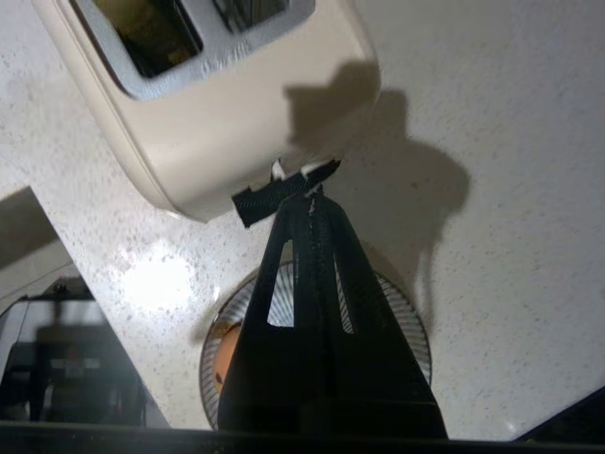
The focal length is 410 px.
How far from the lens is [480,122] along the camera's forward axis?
36.7 centimetres

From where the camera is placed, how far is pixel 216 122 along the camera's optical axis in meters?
0.171

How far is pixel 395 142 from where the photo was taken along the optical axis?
1.166 feet

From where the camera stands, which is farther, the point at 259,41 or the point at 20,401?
the point at 20,401

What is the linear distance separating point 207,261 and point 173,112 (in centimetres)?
18.5

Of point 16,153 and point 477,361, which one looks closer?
point 16,153

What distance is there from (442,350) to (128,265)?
0.278m

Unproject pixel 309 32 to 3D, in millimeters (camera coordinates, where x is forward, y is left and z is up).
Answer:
(175, -3, 83)

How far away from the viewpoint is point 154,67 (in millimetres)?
170

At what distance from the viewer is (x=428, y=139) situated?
360 mm

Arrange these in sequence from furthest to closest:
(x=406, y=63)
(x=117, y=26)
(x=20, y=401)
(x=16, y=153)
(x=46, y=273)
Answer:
(x=46, y=273)
(x=20, y=401)
(x=406, y=63)
(x=16, y=153)
(x=117, y=26)

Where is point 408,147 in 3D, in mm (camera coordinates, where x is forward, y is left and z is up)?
(357, -90, 68)

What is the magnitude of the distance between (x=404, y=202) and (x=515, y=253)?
0.366 feet

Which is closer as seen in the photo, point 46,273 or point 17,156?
point 17,156

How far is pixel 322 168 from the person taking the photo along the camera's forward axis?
0.213 meters

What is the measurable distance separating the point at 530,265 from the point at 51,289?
1.151 metres

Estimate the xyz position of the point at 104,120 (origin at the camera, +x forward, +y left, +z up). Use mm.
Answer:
(166, 83, 45)

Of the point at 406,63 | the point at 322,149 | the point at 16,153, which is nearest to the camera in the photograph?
the point at 322,149

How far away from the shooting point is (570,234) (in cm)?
38.2

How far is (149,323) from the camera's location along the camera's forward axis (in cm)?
32.8

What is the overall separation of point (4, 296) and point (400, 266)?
116.8 cm

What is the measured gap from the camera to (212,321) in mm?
336

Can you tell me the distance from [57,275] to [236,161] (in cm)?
113.0
